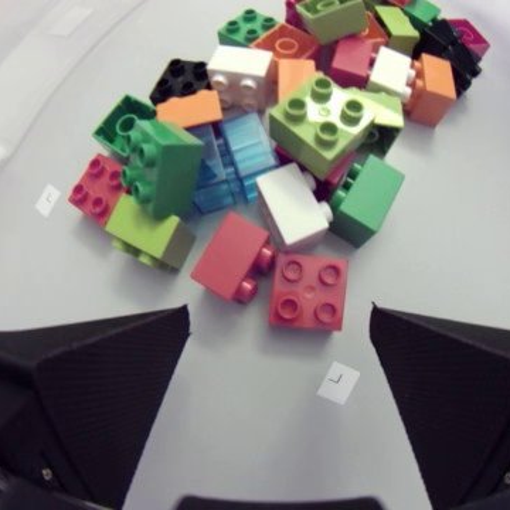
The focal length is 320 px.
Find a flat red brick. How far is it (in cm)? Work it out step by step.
Location: (310, 289)
Opposite edges: (272, 288), (344, 295)
Size in pixels = √((344 − 272)² + (295 − 288)²) = 72 px
Real size ≈ 3.1 cm
Distance from the camera = focal length × real size / size in pixels = 320 × 3.1 / 72 = 13.8 cm
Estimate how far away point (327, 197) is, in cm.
15.3
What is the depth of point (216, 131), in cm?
14.6
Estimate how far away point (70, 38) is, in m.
0.202
